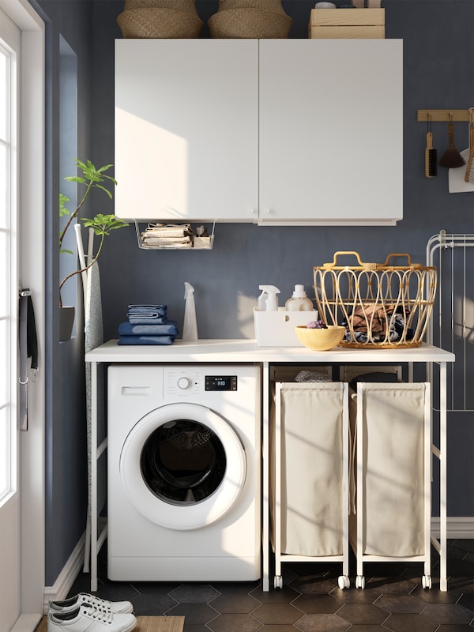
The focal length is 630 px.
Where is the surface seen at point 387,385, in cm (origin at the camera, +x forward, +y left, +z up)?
(253, -61, -28)

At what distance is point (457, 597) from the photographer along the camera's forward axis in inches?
98.2

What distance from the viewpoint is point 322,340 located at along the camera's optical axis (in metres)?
2.56

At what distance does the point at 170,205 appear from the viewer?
2.76m

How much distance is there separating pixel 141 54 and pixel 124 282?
41.7 inches

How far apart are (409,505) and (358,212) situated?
1.26 metres

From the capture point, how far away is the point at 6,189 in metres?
2.14

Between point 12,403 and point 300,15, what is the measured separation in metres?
2.25

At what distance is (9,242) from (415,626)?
6.55ft

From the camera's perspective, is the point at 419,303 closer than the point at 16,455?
No

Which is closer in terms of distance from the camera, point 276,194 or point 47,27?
point 47,27

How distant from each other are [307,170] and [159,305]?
0.91 m

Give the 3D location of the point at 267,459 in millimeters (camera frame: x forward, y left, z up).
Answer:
(2564, -125, -588)

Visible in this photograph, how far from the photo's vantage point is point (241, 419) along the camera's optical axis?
8.32ft

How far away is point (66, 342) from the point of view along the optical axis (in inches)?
100

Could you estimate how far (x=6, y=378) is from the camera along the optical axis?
217cm

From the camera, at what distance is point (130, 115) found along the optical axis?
273 centimetres

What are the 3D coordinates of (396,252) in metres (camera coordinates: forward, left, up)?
(3.12, -0.80, 0.32)

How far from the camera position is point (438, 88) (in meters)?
3.07

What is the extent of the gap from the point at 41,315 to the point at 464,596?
1982mm

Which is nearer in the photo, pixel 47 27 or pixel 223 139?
pixel 47 27
